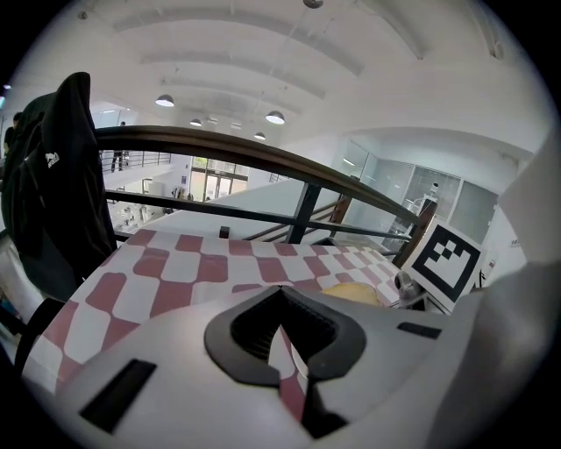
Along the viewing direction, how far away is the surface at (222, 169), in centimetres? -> 588.6 centimetres
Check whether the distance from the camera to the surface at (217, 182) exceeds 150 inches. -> Yes
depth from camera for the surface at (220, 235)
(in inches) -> 75.3 inches
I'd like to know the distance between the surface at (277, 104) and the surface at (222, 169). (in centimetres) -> 381.5 centimetres
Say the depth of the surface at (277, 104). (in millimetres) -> 3593 millimetres
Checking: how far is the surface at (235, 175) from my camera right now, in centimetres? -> 610.1 centimetres
